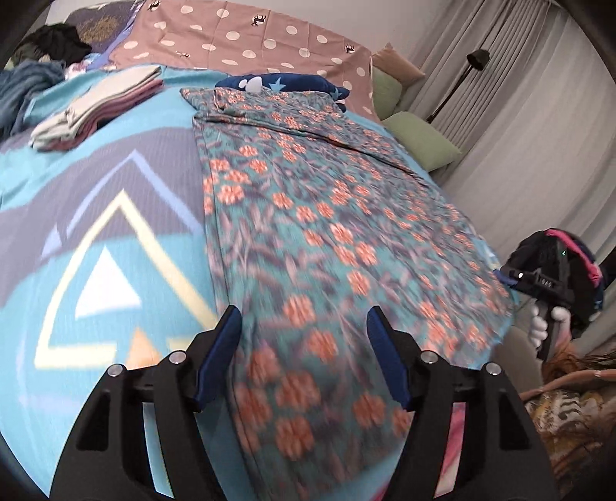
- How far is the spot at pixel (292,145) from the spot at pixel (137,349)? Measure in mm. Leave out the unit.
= 260
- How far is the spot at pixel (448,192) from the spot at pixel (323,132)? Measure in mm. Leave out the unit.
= 1316
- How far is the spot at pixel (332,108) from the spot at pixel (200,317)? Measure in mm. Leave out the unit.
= 541
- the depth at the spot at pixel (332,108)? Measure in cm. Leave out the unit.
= 48.8
